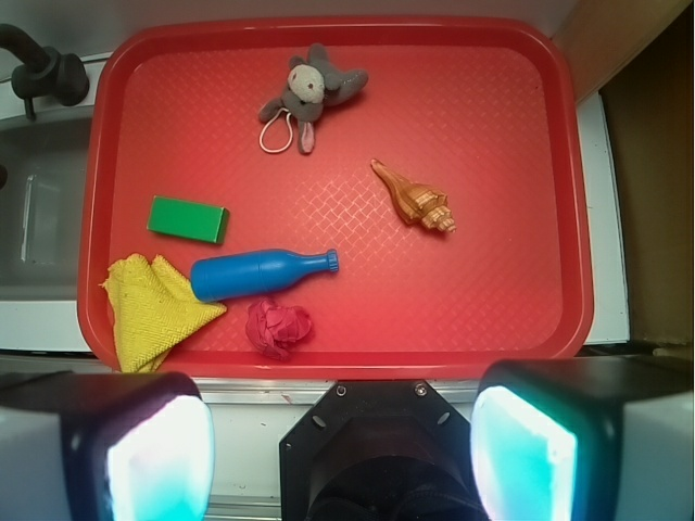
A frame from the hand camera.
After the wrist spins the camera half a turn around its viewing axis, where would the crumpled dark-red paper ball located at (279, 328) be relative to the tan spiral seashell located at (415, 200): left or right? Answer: Right
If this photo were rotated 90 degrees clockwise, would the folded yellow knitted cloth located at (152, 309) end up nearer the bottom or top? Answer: Top
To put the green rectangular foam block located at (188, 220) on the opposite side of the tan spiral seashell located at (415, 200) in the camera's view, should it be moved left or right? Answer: Right
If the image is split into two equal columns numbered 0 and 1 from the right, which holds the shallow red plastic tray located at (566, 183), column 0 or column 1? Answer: Column 0
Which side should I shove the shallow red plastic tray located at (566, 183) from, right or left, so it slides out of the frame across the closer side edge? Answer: Left
